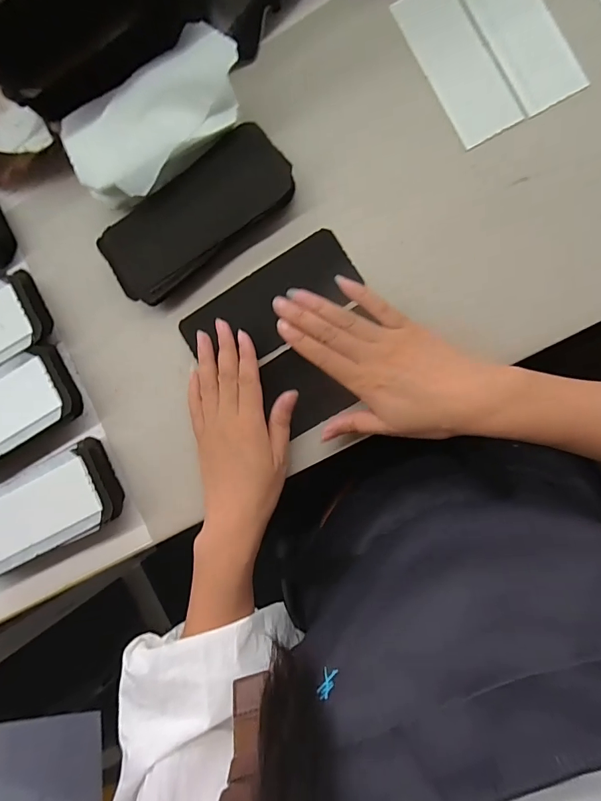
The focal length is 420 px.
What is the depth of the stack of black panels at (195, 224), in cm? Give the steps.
Opposite edges: (116, 278), (280, 151)
Physical span ~ 19.2 cm
Span in pixels = sqrt((280 - 116)**2 + (278 - 151)**2) = 207 px
Depth = focal length * physical span / span in pixels = 420 * 19.2 / 207 = 39.0 cm
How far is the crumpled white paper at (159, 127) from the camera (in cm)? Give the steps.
Opposite edges: (74, 174), (237, 50)
Physical span ~ 18.0 cm
Span in pixels = sqrt((237 - 74)**2 + (174 - 50)**2) = 205 px
Depth = focal length * physical span / span in pixels = 420 * 18.0 / 205 = 36.9 cm
